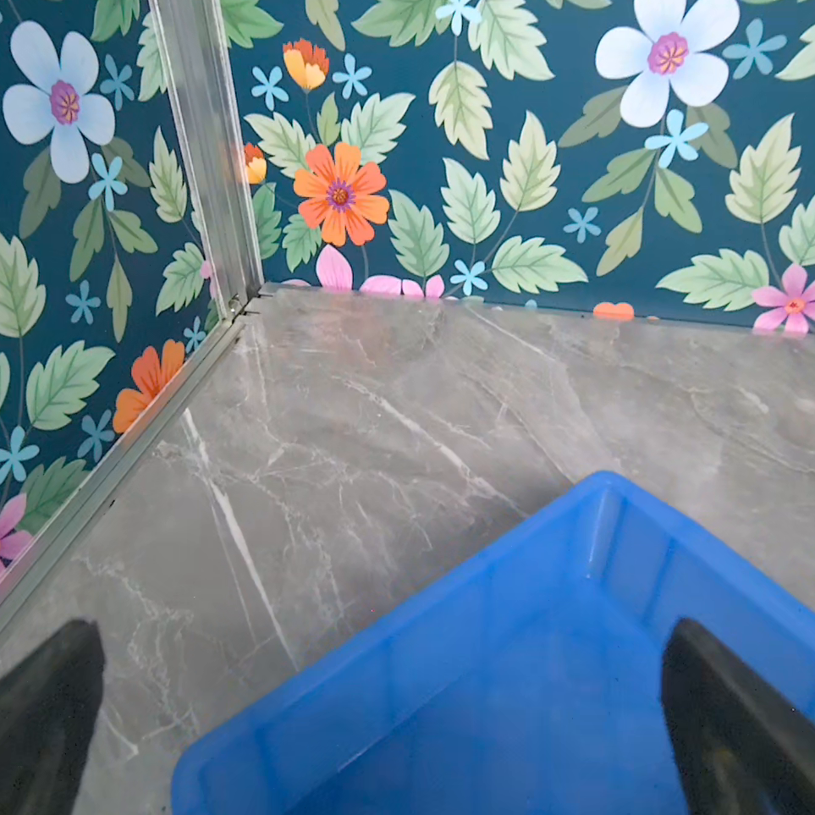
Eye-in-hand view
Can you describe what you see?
An empty blue plastic bin sits on a grey marble-patterned surface, in front of dark teal walls printed with flowers and leaves, with dark gripper fingers at the lower edges.

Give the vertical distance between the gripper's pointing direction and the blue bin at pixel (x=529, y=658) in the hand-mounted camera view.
down 5.6 inches

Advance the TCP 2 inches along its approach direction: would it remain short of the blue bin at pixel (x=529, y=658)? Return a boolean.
true

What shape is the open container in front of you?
It looks rectangular, with slightly rounded corners.

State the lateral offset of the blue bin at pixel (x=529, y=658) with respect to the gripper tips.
right 2.4 inches

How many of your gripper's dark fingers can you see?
Two.

